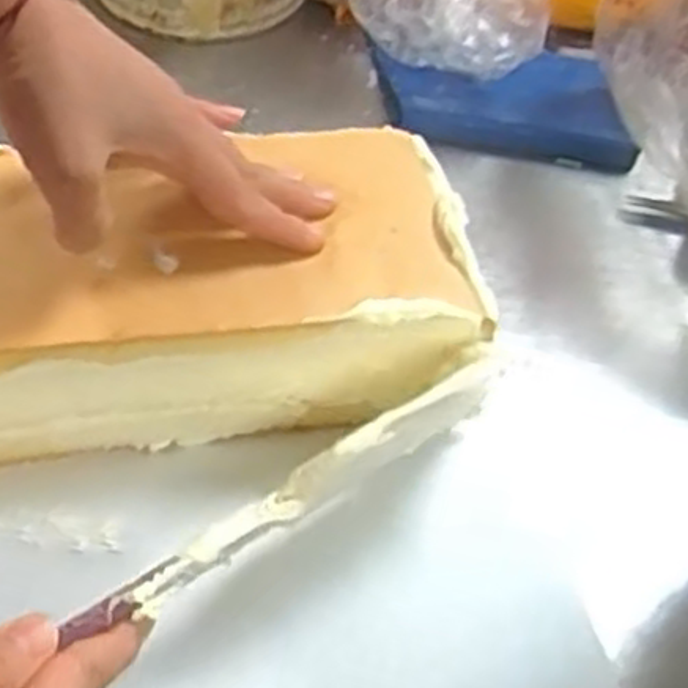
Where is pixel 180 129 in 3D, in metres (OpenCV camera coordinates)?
(-0.059, -0.076, 0.384)

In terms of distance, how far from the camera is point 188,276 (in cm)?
41.0

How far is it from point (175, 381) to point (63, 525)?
0.071 meters

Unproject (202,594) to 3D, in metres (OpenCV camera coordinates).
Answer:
(-0.054, 0.095, 0.406)

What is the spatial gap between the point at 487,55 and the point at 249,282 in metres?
0.253

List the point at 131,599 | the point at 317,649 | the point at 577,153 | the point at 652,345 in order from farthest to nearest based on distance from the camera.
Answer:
the point at 577,153
the point at 652,345
the point at 317,649
the point at 131,599

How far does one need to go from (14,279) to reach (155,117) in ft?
0.270

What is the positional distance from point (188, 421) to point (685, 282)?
0.918ft

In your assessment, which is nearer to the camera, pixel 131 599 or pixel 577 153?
pixel 131 599

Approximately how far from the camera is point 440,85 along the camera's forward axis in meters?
0.644

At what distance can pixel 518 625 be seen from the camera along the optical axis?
0.416 metres

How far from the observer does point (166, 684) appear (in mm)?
376

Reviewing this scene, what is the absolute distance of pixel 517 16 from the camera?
1.908 feet

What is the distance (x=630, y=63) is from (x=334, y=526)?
30.6cm

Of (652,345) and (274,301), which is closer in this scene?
(274,301)

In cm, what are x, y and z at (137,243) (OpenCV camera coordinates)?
(-8.0, -3.9, 41.6)

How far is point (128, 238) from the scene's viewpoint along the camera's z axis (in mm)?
416

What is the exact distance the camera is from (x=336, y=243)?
0.437 meters

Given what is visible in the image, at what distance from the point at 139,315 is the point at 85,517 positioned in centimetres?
8.5

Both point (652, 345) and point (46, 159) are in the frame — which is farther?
point (652, 345)

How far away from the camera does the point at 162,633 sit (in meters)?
0.391

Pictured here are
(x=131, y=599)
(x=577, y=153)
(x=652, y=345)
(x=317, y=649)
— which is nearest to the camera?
(x=131, y=599)

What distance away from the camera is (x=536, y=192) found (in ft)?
1.995
